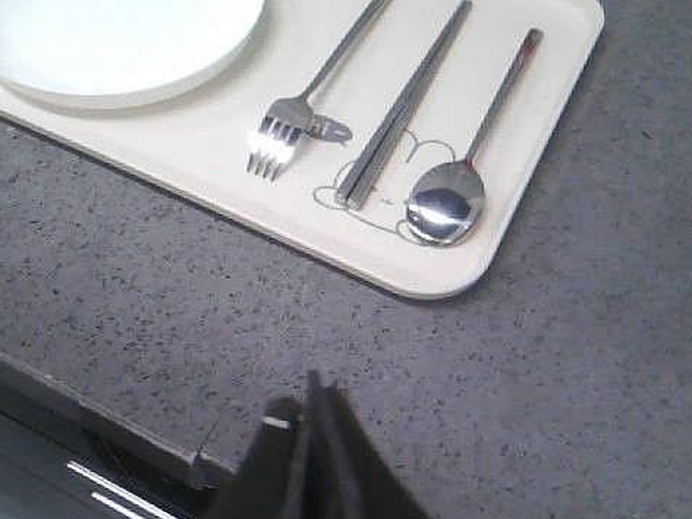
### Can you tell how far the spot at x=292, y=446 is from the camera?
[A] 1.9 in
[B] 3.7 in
B

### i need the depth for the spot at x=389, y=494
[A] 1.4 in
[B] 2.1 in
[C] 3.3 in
C

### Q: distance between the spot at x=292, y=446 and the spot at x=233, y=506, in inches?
0.6 in.

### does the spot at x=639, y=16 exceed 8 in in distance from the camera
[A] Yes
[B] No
A

